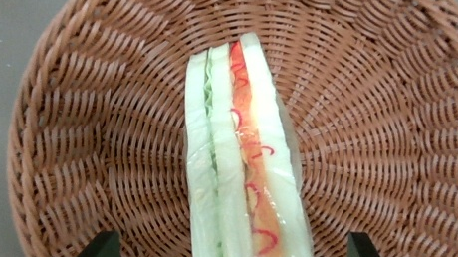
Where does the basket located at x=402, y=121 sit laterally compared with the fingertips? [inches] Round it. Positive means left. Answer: -4
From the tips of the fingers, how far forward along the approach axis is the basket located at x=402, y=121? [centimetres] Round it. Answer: 10
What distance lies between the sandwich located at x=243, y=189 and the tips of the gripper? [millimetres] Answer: 20
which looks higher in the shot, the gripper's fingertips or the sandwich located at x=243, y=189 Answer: the sandwich located at x=243, y=189
